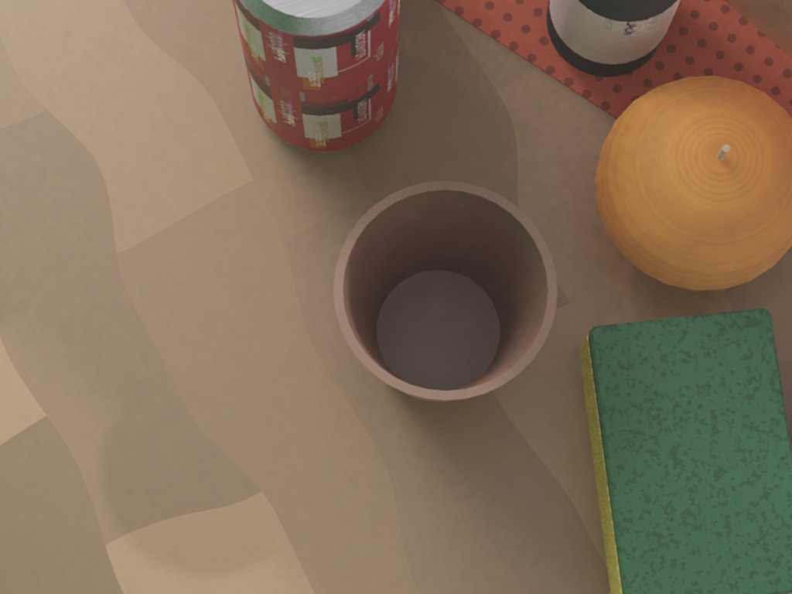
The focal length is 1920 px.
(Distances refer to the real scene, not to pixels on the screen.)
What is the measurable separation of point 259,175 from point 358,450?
106 mm

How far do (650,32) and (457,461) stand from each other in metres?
0.163

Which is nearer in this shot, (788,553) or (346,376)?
(788,553)

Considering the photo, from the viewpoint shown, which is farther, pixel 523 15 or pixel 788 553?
pixel 523 15

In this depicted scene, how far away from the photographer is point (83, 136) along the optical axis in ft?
2.286

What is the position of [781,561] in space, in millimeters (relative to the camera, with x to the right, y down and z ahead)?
(127, 87, 632)

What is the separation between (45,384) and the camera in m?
0.678

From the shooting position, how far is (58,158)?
0.695 m

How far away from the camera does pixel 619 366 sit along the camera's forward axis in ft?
2.114

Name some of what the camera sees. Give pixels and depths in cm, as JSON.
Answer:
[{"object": "cup", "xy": [445, 291], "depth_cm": 68.3}]

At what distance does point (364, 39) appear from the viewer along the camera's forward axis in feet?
1.926

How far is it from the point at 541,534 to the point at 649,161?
0.450 ft

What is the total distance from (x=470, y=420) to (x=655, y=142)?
120 millimetres

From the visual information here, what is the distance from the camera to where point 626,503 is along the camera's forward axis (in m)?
0.635

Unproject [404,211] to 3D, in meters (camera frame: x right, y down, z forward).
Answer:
(0.003, -0.028, 0.626)

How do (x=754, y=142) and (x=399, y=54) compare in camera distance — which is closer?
(x=754, y=142)

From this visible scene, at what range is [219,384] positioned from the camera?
67.9 centimetres

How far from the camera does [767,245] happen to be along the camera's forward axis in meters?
0.636
